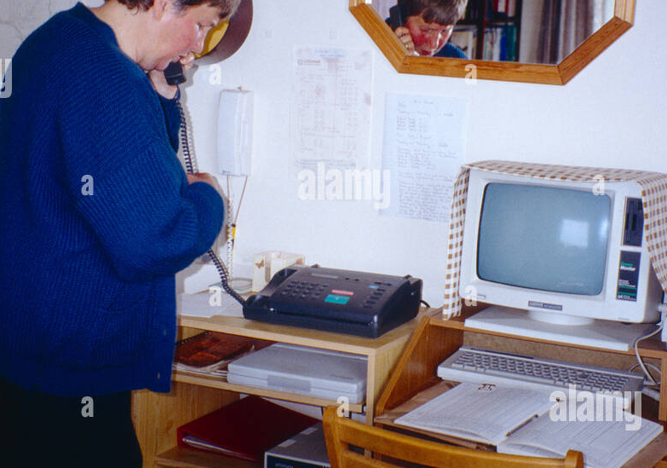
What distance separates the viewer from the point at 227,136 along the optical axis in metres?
2.55

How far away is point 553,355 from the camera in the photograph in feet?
7.53

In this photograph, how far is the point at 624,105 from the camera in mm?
2227

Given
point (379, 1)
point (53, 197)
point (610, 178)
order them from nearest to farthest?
point (53, 197), point (610, 178), point (379, 1)

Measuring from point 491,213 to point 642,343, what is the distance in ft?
1.46

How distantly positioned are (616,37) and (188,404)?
1.41 meters

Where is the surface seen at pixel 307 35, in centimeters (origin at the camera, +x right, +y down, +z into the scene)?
(-7, -55, 253)

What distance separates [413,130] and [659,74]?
2.08 feet

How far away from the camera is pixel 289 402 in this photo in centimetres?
262

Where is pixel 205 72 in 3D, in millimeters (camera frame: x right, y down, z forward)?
(-375, -472, 2667)

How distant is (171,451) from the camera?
2279 mm

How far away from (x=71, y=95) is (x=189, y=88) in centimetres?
120

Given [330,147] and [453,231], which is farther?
[330,147]

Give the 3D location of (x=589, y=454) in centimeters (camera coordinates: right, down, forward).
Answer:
(48, 41, 169)

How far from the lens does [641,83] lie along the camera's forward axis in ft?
7.23

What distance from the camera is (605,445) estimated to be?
1739 mm

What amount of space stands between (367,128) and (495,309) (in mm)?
618

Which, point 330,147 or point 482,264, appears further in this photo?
point 330,147

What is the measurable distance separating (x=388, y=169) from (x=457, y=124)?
0.75ft

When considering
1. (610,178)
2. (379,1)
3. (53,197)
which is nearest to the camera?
(53,197)

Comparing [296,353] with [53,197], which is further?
[296,353]

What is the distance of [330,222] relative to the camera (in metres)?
2.56

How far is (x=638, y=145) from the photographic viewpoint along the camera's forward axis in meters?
2.23
